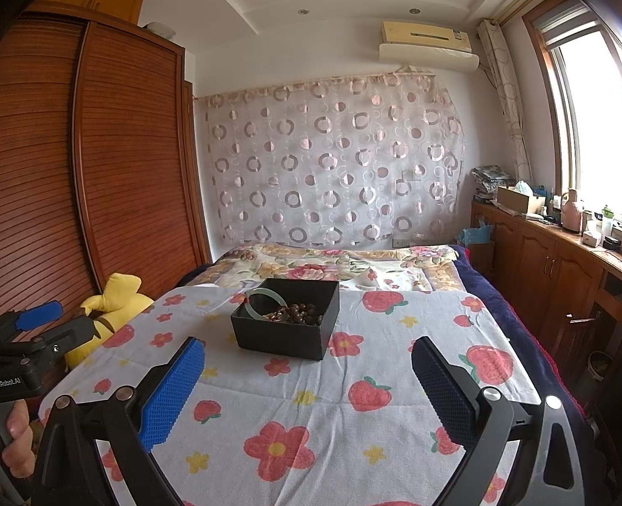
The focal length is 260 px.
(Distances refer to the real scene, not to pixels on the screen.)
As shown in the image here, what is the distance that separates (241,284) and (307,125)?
4.985 ft

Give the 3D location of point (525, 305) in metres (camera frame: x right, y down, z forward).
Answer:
(1.322, 0.298, 1.130)

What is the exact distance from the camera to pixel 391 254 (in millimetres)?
1411

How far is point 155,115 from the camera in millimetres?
978

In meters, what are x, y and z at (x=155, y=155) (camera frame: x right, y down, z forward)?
(-0.767, -0.497, 1.036)

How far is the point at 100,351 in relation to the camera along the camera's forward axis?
0.32m

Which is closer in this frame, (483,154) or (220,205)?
(483,154)

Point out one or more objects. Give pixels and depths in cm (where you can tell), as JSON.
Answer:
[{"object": "box", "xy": [284, 337], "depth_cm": 31.2}, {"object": "bangle", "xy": [264, 301]}, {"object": "beads", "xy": [299, 312], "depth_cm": 36.8}]

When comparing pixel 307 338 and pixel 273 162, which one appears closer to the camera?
pixel 307 338

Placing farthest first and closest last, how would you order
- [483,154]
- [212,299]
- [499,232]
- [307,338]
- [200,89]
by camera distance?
[200,89] > [483,154] > [499,232] > [212,299] > [307,338]

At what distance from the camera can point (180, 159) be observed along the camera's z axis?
1.23 meters

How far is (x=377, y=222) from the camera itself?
2.16m

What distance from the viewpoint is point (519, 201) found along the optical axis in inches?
49.30

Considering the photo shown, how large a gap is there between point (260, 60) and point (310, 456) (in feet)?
8.65

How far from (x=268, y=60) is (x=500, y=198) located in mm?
2260

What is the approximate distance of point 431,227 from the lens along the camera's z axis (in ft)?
6.73

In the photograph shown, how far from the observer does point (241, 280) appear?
3.884 ft

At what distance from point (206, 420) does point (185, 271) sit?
124.4 centimetres
